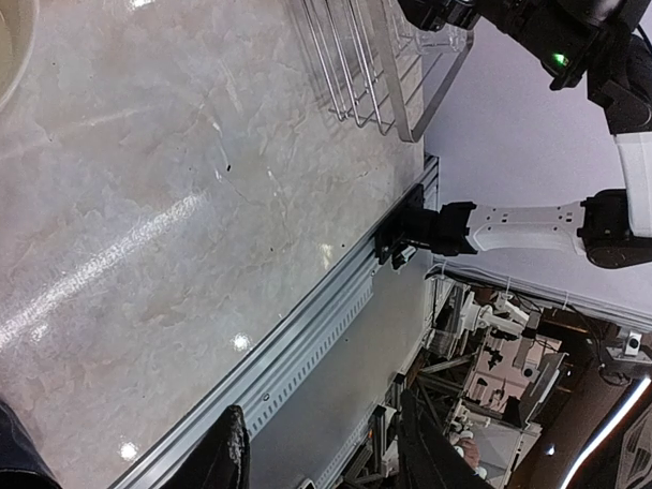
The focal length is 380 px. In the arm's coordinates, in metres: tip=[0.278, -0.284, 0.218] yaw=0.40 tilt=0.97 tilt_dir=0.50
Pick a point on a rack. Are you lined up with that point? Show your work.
Rack: at (384, 65)
Where the gripper would land if lowered vertically: (54, 248)
Offset right in the image ≈ 0.251 m
Offset up in the image ≈ 0.102 m
Image right, in the arm's axes = (cos(yaw), sin(yaw)) = (cos(0.40), sin(0.40)) = (0.921, 0.389)
Image up, in the arm's axes = (-sin(yaw), cos(yaw)) = (-0.389, 0.921)
Move = offset right · image right + offset up · image up = 0.251 · (0.921, 0.389) + 0.102 · (-0.389, 0.921) = (0.191, 0.192) m
Goal = tip + move = (0.278, -0.284) + (0.191, 0.192) = (0.469, -0.092) m
Length of the move = √(0.191² + 0.192²) = 0.271 m
Lined up (within 0.02 m)? 0.271 ≥ 0.02, so no
